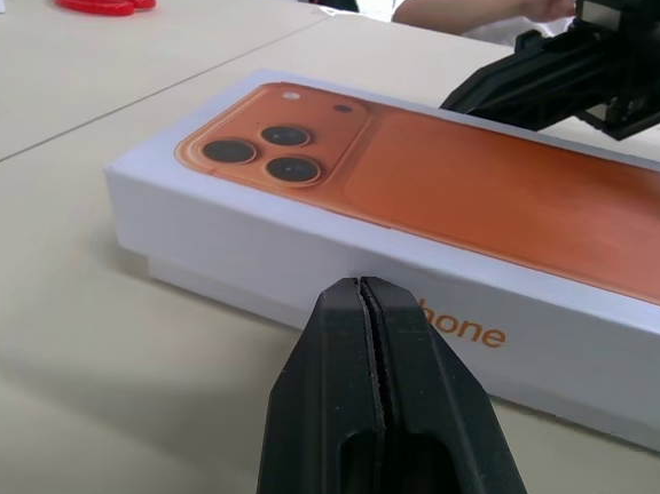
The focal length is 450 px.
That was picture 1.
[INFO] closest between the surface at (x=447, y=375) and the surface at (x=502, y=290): surface at (x=447, y=375)
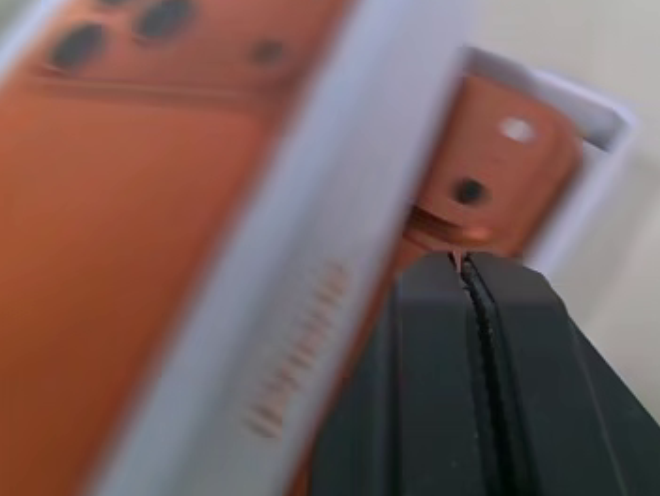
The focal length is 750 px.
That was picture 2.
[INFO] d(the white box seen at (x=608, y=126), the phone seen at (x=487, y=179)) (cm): 4
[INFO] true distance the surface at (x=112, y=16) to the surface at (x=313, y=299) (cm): 9
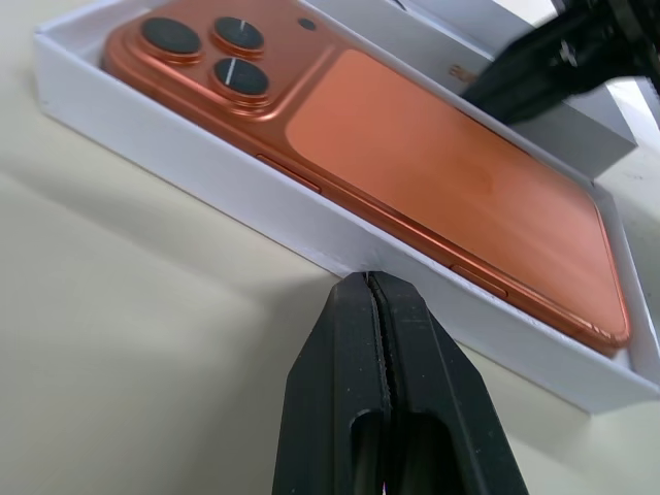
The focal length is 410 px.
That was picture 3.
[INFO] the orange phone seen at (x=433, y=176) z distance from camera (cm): 11
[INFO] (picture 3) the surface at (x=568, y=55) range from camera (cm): 15
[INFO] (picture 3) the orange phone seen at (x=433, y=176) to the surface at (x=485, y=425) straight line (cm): 7
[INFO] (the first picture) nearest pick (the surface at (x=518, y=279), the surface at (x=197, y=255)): surface at (x=518, y=279)
